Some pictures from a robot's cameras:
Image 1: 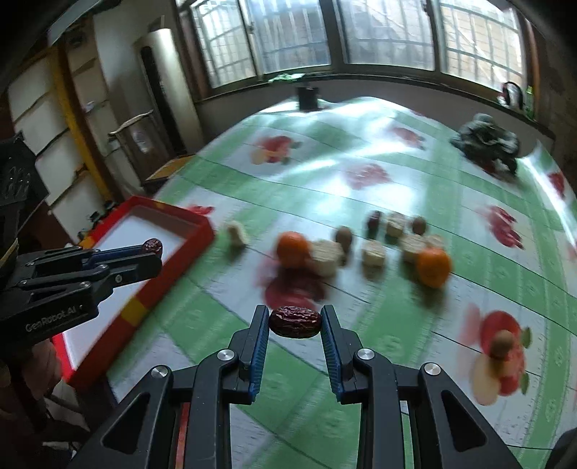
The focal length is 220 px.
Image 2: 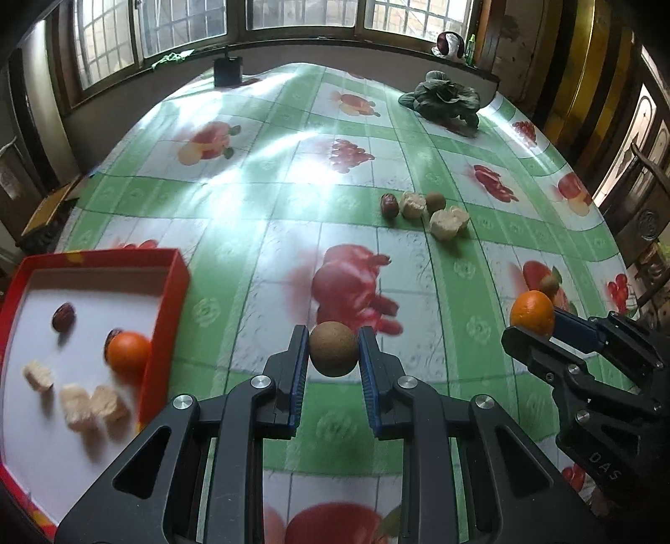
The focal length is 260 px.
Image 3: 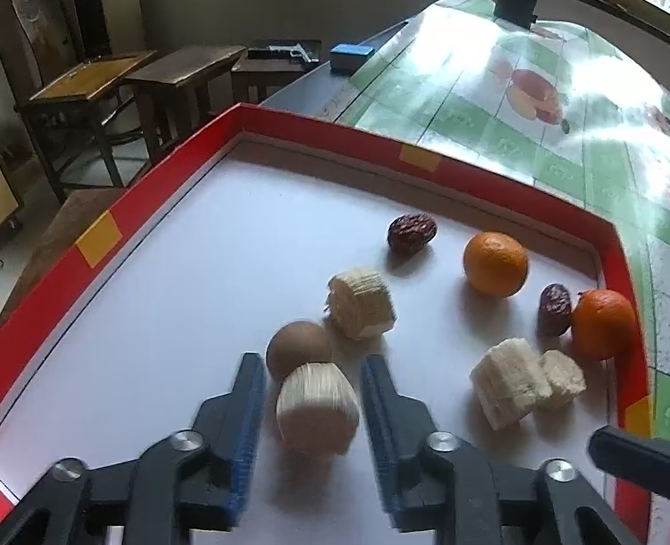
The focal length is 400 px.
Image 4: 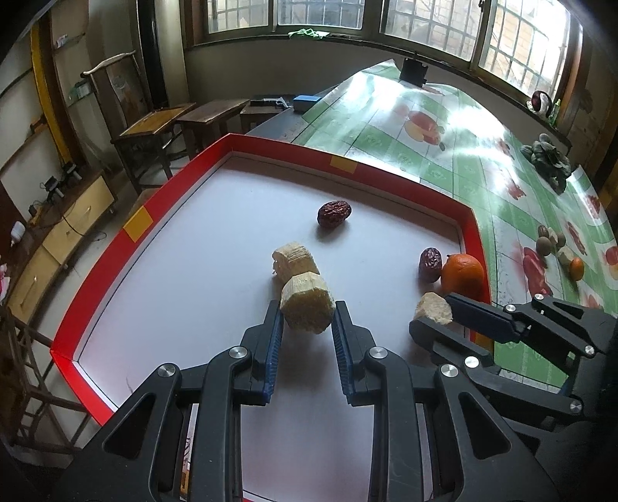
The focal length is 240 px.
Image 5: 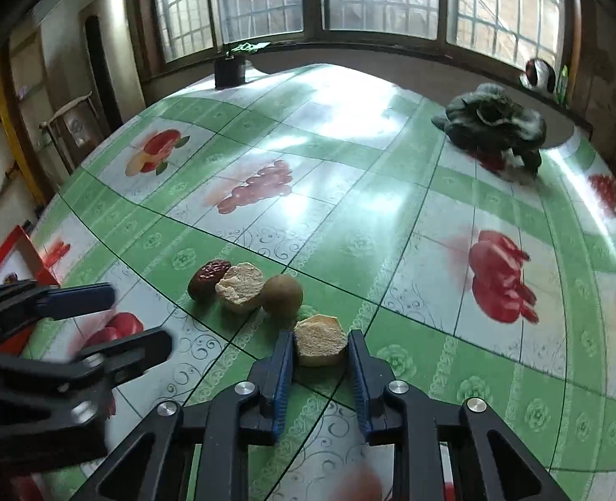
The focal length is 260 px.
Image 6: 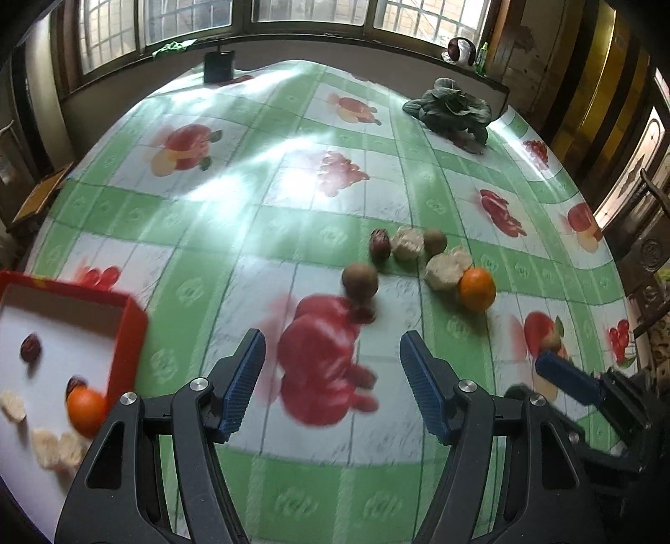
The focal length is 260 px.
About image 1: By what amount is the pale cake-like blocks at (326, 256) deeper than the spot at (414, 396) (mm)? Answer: Approx. 123 mm
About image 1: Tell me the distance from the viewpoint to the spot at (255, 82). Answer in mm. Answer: Approx. 1340 mm
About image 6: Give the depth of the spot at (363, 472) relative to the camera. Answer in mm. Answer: Approx. 115 mm
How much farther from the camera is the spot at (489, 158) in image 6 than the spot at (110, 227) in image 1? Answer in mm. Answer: 52 mm
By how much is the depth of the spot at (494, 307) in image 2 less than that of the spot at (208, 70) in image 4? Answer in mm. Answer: 1070 mm
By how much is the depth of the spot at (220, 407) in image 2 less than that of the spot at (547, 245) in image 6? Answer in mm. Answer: 189 mm
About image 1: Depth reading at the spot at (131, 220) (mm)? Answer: Approx. 337 mm
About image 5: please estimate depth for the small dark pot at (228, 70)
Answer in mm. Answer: Approx. 368 mm
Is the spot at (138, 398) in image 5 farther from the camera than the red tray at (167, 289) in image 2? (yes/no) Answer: No
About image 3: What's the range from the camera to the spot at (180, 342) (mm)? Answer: Approx. 161 mm
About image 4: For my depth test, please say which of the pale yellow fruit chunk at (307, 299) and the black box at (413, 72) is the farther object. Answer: The black box
